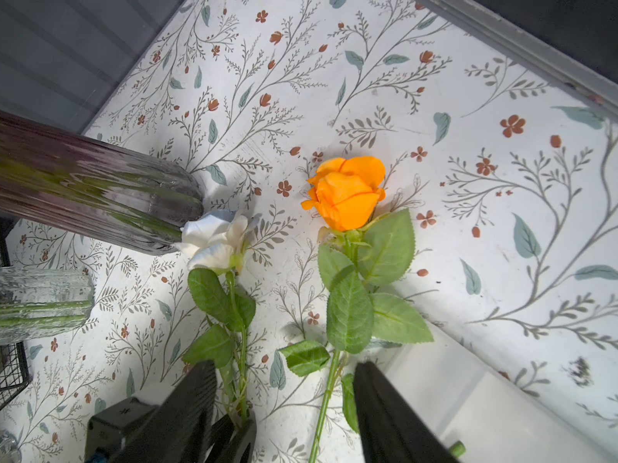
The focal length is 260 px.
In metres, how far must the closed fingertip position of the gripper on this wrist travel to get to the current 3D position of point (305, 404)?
0.180

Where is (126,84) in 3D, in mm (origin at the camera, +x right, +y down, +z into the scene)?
(-298, -224, 396)

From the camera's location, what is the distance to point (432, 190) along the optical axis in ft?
0.784

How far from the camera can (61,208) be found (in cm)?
18.7

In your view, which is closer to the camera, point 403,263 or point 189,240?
point 403,263

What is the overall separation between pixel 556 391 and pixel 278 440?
0.725 feet

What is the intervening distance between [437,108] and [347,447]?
11.48 inches

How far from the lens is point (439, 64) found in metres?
0.253

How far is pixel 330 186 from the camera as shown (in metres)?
0.211

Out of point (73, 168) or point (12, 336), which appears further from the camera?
point (12, 336)

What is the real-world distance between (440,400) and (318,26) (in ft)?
1.175

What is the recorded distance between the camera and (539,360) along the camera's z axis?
20.3 centimetres

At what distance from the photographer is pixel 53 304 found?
0.963ft

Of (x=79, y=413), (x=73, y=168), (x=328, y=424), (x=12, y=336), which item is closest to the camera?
(x=73, y=168)

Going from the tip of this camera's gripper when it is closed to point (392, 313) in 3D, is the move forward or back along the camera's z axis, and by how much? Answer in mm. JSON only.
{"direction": "forward", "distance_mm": 116}

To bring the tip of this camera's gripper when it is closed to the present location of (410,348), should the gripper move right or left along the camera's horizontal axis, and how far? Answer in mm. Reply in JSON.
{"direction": "right", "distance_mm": 80}

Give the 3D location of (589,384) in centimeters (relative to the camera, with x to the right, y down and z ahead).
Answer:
(18.7, 9.6, 19.4)

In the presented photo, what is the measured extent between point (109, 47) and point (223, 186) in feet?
0.992

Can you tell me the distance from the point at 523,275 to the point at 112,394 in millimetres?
451

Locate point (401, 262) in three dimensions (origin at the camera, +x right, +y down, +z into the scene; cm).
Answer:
(7.4, 2.3, 21.7)

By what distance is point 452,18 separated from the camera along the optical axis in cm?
25.8

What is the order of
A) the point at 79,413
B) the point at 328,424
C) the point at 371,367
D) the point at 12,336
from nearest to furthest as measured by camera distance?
the point at 371,367
the point at 328,424
the point at 12,336
the point at 79,413

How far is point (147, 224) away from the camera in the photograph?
9.64 inches

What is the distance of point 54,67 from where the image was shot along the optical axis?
13.59 inches

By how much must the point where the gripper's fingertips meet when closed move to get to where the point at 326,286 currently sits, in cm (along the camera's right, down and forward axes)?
(1.8, -0.3, 14.3)

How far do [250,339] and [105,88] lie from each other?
0.450 m

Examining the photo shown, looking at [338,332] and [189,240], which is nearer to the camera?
[338,332]
